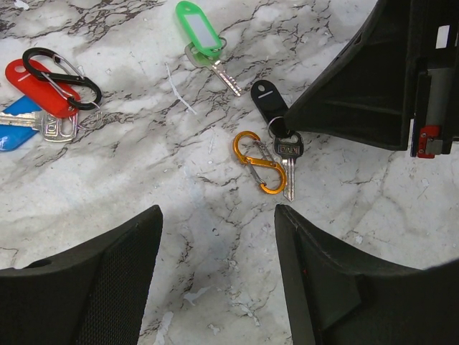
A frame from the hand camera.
Q1. Between the silver key located at <198, 59> and the red tag located at <40, 91>, which has the smaller pixel column number, counting from the image's left edge: the red tag located at <40, 91> or the silver key located at <198, 59>? Answer in JSON.
A1. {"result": "the red tag"}

Q2. In the camera's image, would moving the silver key located at <198, 59> straight to the left head it toward the black clip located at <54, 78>? Answer in JSON.
A2. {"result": "yes"}

Q3. To drop the blue tag located at <13, 136> out of the shot soonest, which way should the camera pan, left or right? Answer in JSON.
A3. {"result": "right"}

Q4. Someone behind the camera has a finger on the green-tagged key located at <198, 28>. Should I tell them to slide it right or left to reach the black clip? Answer in JSON.
A4. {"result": "left"}

